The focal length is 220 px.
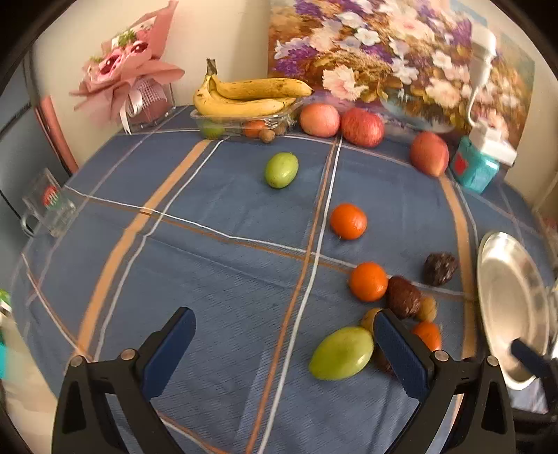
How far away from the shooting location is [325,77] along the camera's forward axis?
304 mm

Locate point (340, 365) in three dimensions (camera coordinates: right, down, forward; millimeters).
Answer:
(42, 86, 132)

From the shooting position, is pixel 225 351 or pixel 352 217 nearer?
pixel 225 351

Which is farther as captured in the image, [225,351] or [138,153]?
[138,153]

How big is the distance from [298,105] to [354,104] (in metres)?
0.119

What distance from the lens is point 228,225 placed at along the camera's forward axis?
0.234 meters

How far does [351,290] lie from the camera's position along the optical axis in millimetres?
193

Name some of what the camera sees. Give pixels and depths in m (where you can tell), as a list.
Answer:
- table [216, 244]: 0.220 m
- flower painting [394, 59]

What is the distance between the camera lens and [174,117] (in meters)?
0.432

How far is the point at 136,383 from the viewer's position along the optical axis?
0.048m

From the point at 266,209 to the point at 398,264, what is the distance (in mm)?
162

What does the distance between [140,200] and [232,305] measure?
0.710ft

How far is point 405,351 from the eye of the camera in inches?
2.75

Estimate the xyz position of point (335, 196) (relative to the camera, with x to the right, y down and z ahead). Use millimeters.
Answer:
(66, -61, 258)

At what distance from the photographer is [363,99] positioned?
1.031 feet

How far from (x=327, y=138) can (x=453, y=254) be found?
0.914 ft

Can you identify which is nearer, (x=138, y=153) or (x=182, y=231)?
(x=182, y=231)

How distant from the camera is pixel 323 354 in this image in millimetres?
140
